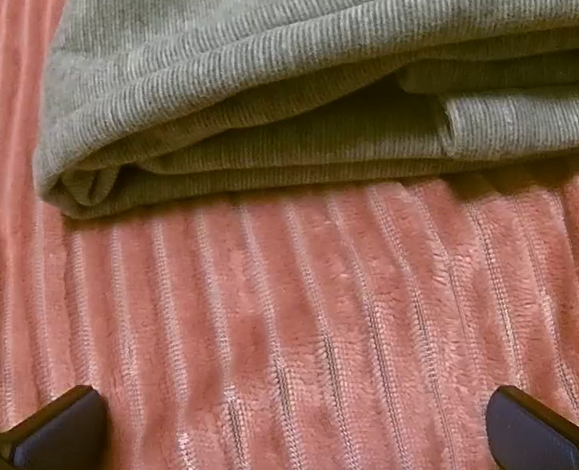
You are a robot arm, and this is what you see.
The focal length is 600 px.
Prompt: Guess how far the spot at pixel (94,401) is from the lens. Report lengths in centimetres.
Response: Maybe 14.4 centimetres.

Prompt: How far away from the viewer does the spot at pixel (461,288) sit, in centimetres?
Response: About 16.5 centimetres from the camera.

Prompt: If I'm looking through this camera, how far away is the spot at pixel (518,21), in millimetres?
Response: The depth is 138 millimetres.

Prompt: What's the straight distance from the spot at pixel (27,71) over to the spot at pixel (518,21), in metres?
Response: Estimated: 0.202 metres.

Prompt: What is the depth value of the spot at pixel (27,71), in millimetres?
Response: The depth is 241 millimetres.

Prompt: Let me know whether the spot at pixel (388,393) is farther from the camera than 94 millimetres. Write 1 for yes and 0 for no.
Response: 1

